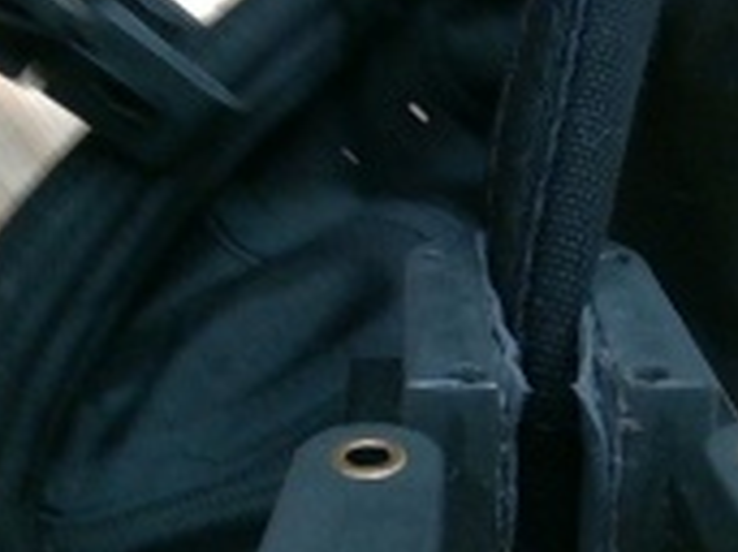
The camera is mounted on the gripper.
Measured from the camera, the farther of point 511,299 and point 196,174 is point 196,174.
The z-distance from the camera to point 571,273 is ninety millimetres.
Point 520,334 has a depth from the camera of ninety-one millimetres.
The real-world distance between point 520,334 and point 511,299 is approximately four millimetres.
